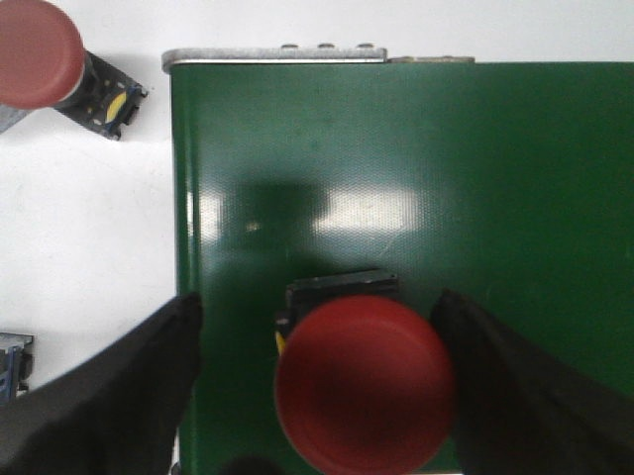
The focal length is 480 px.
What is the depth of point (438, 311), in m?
0.122
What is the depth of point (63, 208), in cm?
23.7
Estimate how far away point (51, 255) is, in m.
0.237
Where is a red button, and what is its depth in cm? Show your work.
Pixel: (366, 380)
Endpoints: (274, 384), (453, 384)
Apparent size = 453 − 274 = 179 px
True size ≈ 3.8 cm
Depth = focal length × true size ÷ apparent size = 480 × 3.8 ÷ 179 = 10.2 cm
